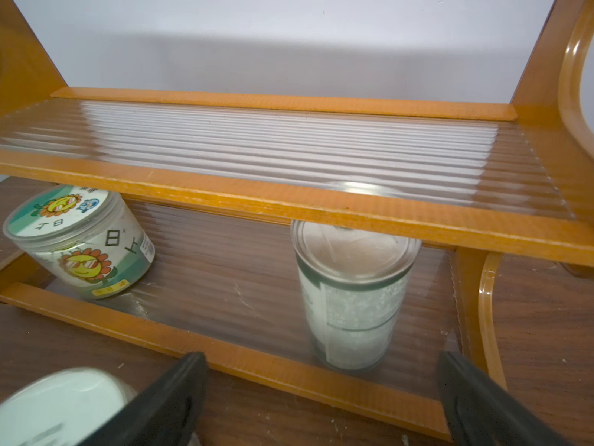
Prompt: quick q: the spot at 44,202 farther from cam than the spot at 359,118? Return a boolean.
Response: true

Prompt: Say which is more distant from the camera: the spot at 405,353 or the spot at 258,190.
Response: spot at 405,353

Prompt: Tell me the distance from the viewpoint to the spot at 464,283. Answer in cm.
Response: 23.3

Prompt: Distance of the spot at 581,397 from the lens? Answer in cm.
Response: 18.3

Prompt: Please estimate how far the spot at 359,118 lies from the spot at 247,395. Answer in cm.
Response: 23.4

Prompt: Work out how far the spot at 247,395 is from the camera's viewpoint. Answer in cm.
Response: 21.2

